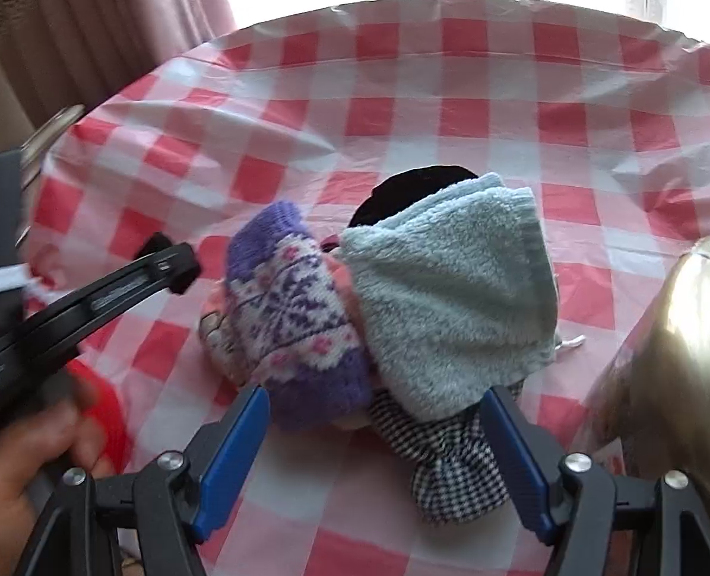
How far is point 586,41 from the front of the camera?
0.958 ft

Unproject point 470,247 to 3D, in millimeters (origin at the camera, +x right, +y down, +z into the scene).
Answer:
(49, -17, 151)

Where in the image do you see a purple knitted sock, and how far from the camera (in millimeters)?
(294, 332), 172 millimeters

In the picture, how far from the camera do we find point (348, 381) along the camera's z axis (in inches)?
6.52

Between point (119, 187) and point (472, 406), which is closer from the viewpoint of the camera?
point (472, 406)

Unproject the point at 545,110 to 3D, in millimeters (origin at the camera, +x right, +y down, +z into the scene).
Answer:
(209, -199, 333)

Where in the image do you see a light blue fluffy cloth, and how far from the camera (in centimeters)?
(449, 301), 15.6 centimeters

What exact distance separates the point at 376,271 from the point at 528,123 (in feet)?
1.008

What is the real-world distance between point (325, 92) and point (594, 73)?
334 millimetres

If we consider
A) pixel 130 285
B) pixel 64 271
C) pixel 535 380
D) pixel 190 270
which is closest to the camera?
pixel 130 285

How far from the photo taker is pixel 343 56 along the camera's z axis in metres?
0.408

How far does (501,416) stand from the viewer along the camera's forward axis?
3.76 inches

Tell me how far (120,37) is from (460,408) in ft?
2.068

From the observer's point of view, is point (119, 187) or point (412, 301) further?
point (119, 187)

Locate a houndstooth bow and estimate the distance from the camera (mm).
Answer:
[449, 462], 160 mm

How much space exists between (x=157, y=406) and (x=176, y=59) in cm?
47.6

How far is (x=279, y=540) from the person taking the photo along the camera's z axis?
18.0cm

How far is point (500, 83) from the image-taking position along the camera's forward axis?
1.147 feet

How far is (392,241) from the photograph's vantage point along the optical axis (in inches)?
6.26

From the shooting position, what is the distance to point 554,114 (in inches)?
12.90
